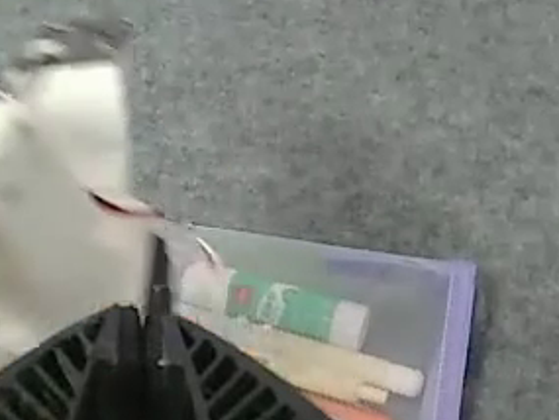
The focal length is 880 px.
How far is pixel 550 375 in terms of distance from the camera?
368 mm

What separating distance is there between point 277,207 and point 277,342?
2.84 inches

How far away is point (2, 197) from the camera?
0.605 ft

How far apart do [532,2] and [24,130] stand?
0.370 m

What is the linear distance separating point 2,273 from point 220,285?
21.0 cm

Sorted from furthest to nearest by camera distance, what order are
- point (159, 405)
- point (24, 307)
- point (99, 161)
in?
point (99, 161)
point (24, 307)
point (159, 405)

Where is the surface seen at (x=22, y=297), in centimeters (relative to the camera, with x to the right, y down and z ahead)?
(-6.3, 2.1, 21.2)

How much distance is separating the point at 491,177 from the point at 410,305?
79 millimetres

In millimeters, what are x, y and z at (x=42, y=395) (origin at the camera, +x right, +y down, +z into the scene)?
(-30, 23, 110)

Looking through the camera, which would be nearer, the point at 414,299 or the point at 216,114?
the point at 414,299

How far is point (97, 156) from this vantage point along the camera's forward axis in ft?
0.809

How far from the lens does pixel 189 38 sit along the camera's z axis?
501mm

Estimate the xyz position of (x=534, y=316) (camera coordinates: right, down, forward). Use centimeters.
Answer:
(10.7, 4.5, 38.4)

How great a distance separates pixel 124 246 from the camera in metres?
0.236

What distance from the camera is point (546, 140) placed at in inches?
17.12

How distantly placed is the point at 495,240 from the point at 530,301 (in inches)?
1.31

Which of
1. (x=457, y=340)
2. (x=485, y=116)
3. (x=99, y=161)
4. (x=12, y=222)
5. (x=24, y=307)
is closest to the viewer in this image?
(x=12, y=222)

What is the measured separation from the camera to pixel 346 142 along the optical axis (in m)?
0.447

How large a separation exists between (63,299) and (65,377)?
0.111m

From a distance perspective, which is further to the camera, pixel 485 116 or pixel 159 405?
pixel 485 116

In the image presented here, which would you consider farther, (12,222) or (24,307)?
(24,307)

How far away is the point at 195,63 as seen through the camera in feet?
1.606

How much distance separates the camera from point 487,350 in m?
0.377
